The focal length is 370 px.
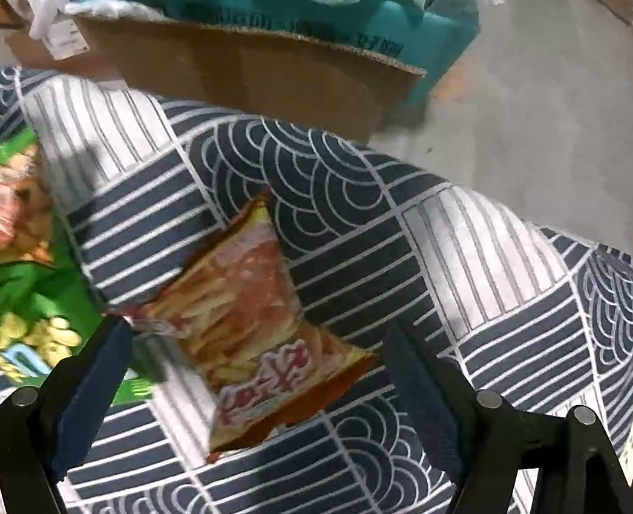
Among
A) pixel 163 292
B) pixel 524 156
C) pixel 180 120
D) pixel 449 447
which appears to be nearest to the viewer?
pixel 449 447

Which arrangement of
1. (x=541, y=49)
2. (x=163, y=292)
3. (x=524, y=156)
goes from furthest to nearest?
(x=541, y=49)
(x=524, y=156)
(x=163, y=292)

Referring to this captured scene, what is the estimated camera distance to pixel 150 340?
157mm

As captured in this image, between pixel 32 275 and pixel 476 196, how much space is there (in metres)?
0.197

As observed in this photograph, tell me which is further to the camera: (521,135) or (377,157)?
(521,135)

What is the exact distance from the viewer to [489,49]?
26.51 inches

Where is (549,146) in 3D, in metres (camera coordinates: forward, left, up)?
(0.650, -0.499, 0.214)

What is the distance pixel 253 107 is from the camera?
37.8 cm

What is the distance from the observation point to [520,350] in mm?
169

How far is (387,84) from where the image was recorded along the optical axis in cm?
30.2

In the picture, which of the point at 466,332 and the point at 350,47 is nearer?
the point at 466,332

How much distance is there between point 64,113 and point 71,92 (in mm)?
12

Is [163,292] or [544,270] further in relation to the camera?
[544,270]

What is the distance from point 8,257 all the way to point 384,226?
0.505 ft

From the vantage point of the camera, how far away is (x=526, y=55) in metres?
0.692

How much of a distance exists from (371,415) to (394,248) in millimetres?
80

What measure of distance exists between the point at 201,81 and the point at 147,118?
220 mm

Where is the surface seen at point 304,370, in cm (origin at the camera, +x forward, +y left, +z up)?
(12.3, 0.3, -3.8)

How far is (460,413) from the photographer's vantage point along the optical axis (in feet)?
0.246

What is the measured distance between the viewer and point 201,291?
11.6cm

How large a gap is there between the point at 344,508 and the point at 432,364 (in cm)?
12.2

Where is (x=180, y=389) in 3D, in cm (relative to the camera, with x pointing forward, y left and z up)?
(15.7, 6.1, -6.3)

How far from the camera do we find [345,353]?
0.433ft
